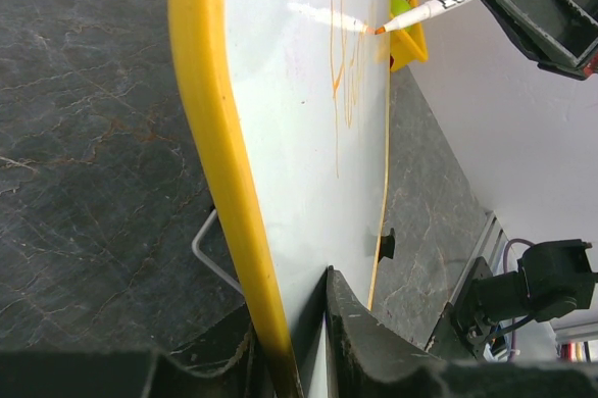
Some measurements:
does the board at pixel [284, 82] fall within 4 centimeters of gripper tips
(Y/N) N.
